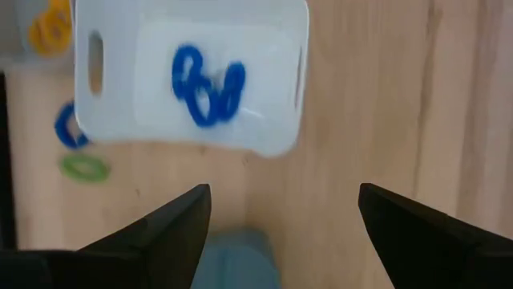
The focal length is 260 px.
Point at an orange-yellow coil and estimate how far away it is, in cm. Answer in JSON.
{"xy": [49, 29], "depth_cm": 29.2}
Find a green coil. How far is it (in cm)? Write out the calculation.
Location: (85, 167)
Endpoints: (82, 180), (86, 154)
Apparent span = √((86 - 82)² + (180 - 154)²) = 26 px
Real span ≈ 3.2 cm
Depth = focal length · real span / apparent span = 260 · 3.2 / 26 = 32.0 cm
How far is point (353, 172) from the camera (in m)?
0.280
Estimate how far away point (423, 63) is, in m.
0.267
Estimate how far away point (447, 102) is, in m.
0.267
